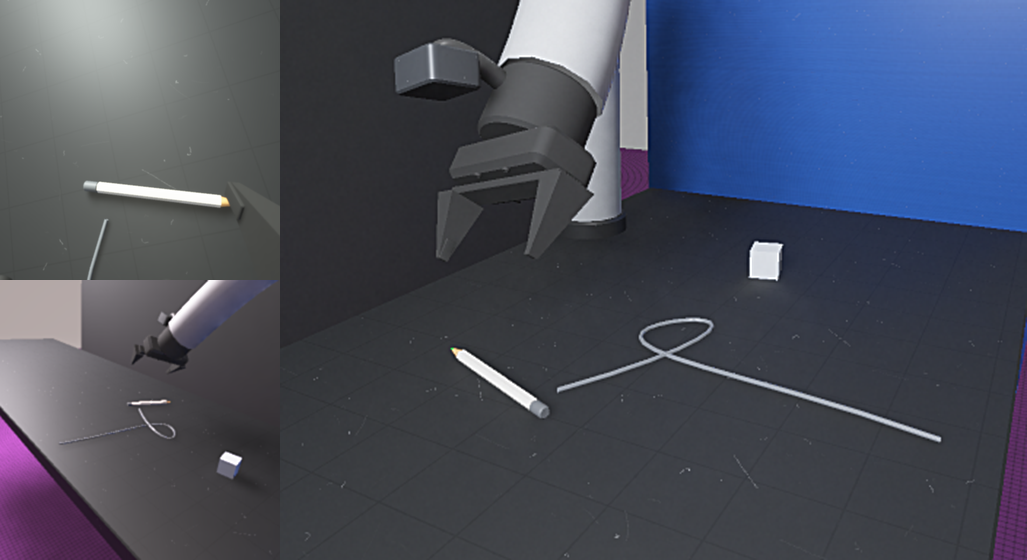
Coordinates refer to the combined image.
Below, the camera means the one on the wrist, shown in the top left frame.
[request] What's the straight distance from the pencil at <157, 194> over to the spot at pixel <5, 93>?
[reply] Looks like 198 mm.
[request] dist the spot at pixel <108, 101> to the spot at pixel <28, 243>?
[reply] roughly 149 mm
[request] Tell me if the spot at pixel <28, 243> is beyond 400 mm from the camera. Return a boolean.
[reply] false
[request] How far is the spot at pixel <101, 162> from the spot at pixel <191, 86>?
[reply] The distance is about 105 mm.
